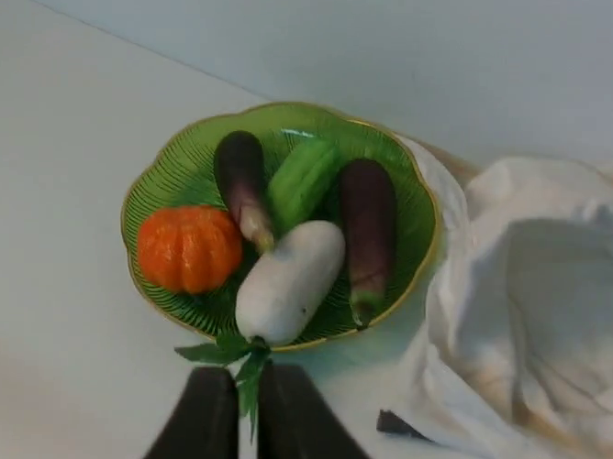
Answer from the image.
From this vantage point, how far off is the spot at 253,66?
It's roughly 79.3 cm from the lens.
What's the distance to the spot at 191,336 from the camera position?
It's roughly 64.0 cm from the lens.
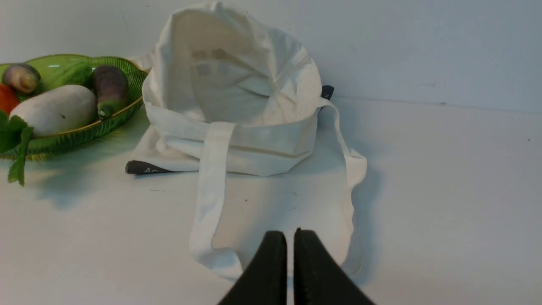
From this vantage point, how far off is the spot at 309,126?
It's roughly 41.1 cm from the lens.
What's the distance to the spot at 123,148 from the camera position?
It's roughly 45.7 cm from the lens.
